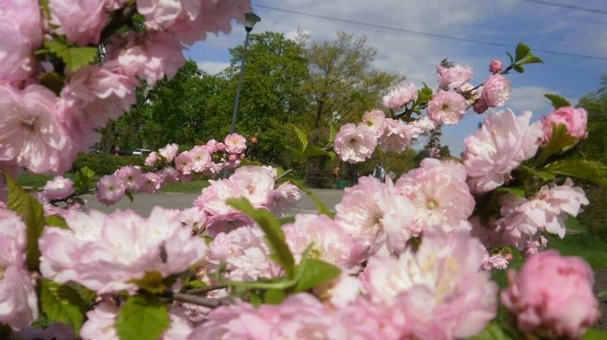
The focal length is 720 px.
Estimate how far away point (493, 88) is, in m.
0.26
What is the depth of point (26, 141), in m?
0.18
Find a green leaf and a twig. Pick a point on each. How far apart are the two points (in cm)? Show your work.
Green leaf: pixel (28, 218), depth ≈ 17.9 cm
Twig: pixel (200, 300), depth ≈ 17.5 cm
Offset across the image ≈ 4.8 cm
Depth offset = 17.9 - 17.5 = 0.4 cm
Straight-line distance = √(offset across the image² + depth offset²) = √(4.8² + 0.4²) = 4.8 cm
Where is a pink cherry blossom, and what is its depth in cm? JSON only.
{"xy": [117, 248], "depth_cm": 17.6}
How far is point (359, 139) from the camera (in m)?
0.27
